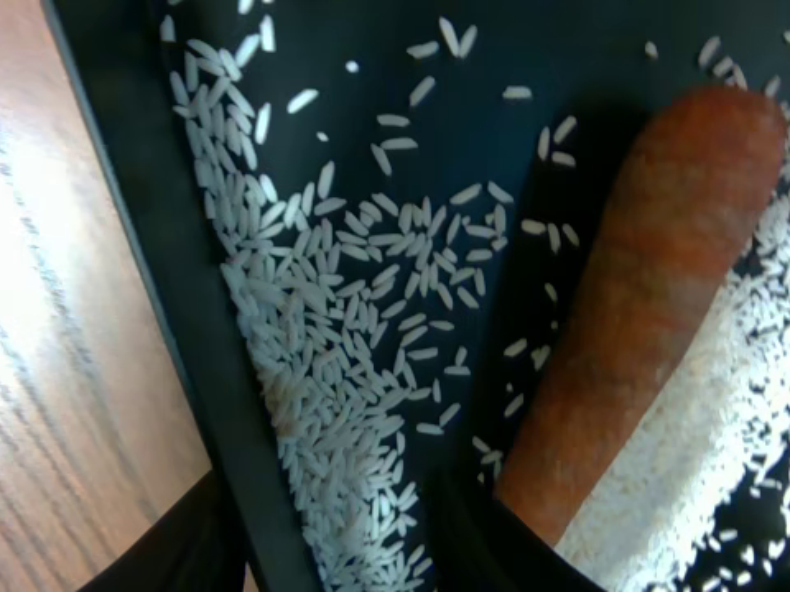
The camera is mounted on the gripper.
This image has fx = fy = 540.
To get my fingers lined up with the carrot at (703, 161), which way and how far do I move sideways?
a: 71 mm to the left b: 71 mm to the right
b
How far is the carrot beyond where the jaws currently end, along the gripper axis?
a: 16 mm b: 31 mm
b
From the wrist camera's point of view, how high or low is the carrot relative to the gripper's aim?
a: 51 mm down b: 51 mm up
b
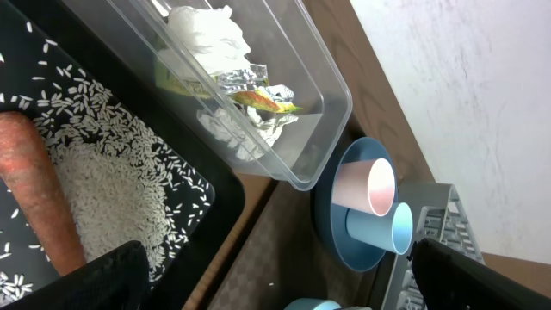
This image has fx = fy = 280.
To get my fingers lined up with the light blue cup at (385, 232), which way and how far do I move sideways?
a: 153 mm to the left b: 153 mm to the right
b
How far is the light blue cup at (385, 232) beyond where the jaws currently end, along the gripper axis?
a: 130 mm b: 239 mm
b
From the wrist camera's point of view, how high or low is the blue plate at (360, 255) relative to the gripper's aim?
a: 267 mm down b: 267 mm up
a
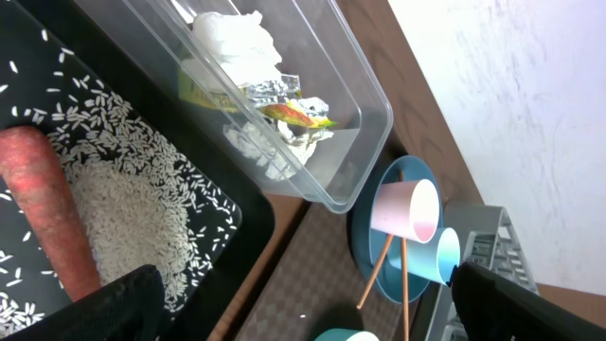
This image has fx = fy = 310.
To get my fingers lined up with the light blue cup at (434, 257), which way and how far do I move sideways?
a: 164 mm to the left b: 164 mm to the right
b
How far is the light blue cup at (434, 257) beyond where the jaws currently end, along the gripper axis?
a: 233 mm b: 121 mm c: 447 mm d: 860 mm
a
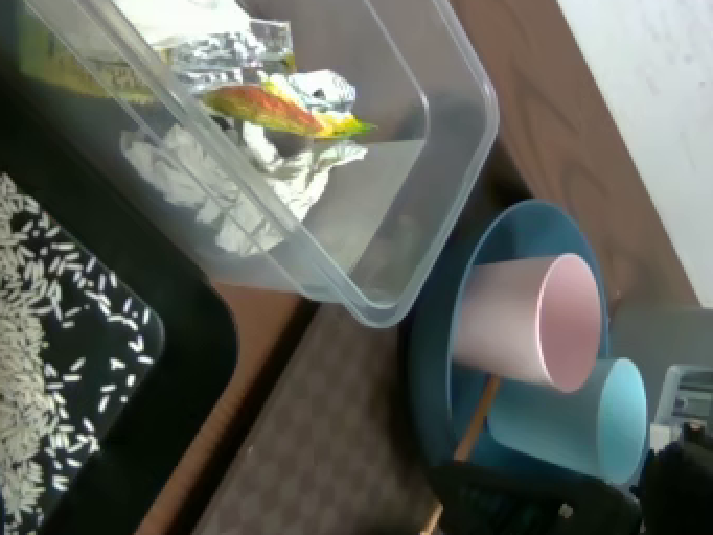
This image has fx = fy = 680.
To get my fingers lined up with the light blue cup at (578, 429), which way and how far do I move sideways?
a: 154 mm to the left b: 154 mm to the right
b
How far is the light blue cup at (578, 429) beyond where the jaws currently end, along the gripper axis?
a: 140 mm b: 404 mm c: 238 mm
c
